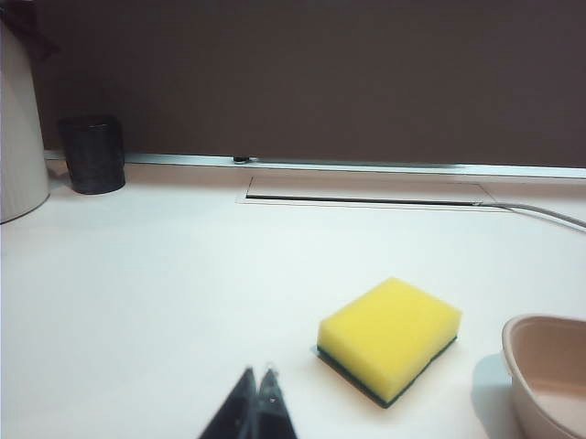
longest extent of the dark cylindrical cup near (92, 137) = 11.1 cm
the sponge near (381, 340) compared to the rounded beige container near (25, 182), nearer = The sponge
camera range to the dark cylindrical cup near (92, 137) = 57.9 cm
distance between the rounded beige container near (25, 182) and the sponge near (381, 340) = 48.3 cm
